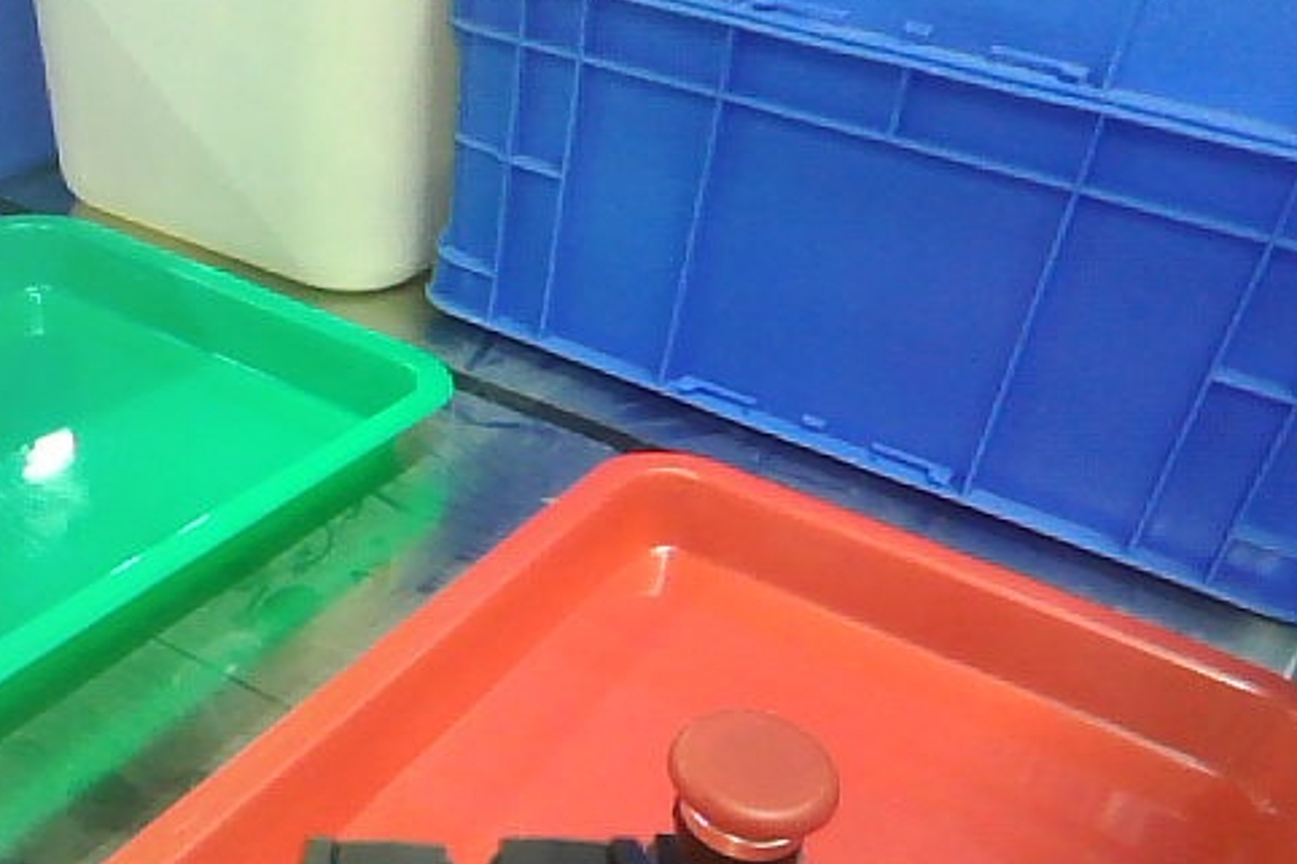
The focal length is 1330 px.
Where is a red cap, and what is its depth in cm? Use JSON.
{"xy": [754, 781], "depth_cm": 29.4}
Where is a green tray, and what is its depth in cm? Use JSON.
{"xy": [79, 405], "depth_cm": 55.3}
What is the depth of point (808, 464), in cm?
56.3
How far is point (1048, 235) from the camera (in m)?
0.480
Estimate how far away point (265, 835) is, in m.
0.348
